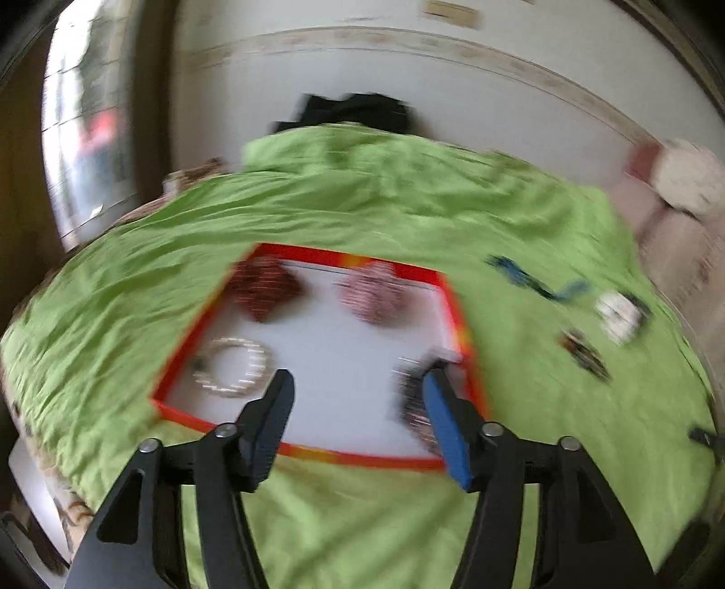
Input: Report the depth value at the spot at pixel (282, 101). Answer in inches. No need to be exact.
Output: About 30 inches.
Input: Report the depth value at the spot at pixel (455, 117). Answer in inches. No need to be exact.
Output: About 28 inches.
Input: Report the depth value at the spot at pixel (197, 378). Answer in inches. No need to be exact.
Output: About 8 inches.
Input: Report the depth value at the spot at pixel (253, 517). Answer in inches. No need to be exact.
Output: About 5 inches.
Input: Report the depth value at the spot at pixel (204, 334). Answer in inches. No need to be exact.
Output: About 10 inches.
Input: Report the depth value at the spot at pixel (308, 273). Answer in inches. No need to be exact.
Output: About 14 inches.
